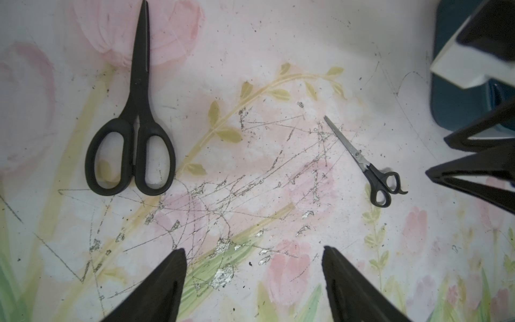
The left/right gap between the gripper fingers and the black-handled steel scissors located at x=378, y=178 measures 17 centimeters right.
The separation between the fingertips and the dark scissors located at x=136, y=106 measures 16 centimeters.
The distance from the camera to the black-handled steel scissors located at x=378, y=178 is 25 centimeters.
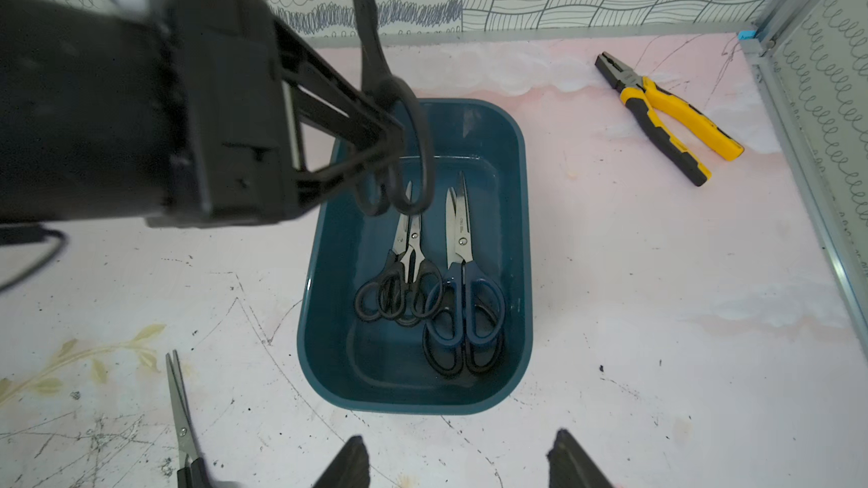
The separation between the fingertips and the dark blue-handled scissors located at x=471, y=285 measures 19 centimeters.
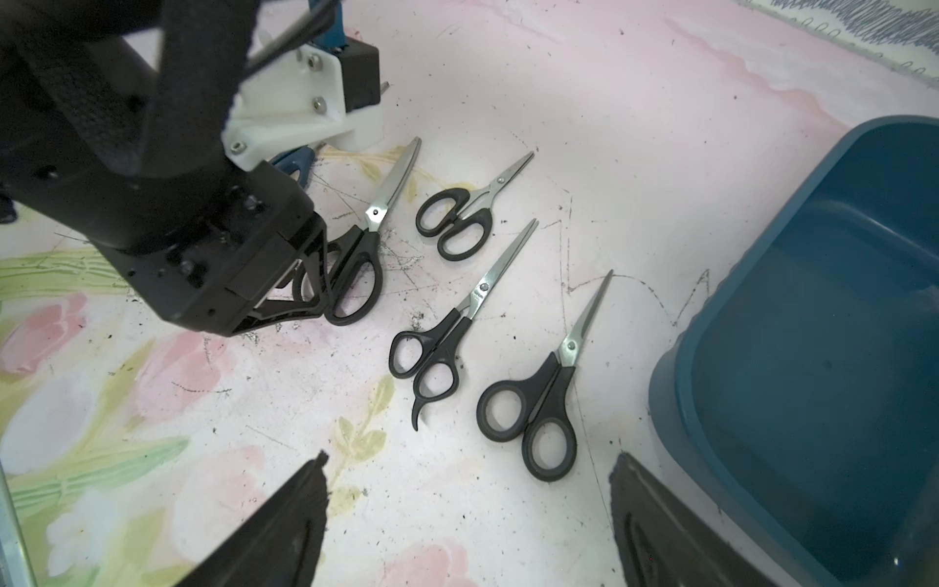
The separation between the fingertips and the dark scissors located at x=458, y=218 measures 19 centimeters.
